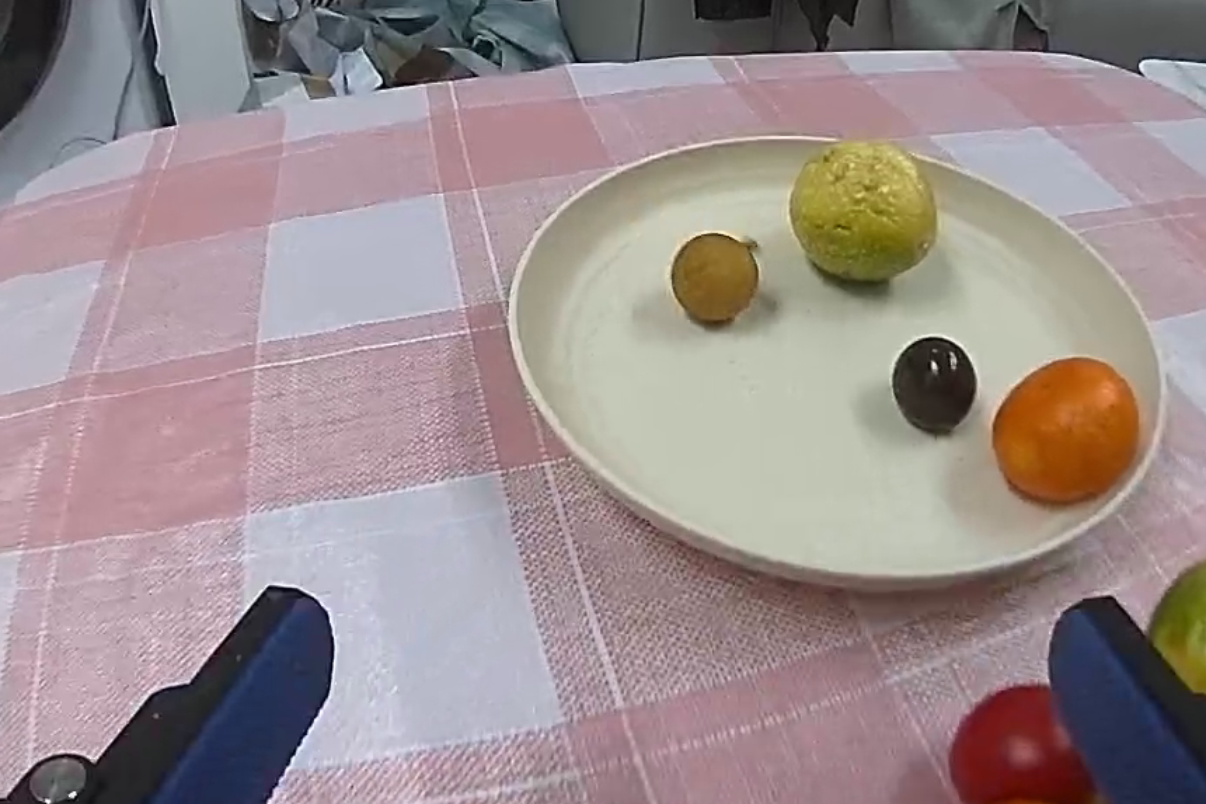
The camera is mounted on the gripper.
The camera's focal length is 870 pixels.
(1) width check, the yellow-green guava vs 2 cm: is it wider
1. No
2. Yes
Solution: 2. Yes
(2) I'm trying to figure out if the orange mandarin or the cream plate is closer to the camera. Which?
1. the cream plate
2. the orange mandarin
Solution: 2. the orange mandarin
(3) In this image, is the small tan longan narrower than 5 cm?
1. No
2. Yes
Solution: 2. Yes
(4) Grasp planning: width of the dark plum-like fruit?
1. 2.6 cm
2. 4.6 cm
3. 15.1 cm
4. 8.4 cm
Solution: 1. 2.6 cm
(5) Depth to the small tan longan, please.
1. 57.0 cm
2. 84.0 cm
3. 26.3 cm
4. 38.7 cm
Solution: 3. 26.3 cm
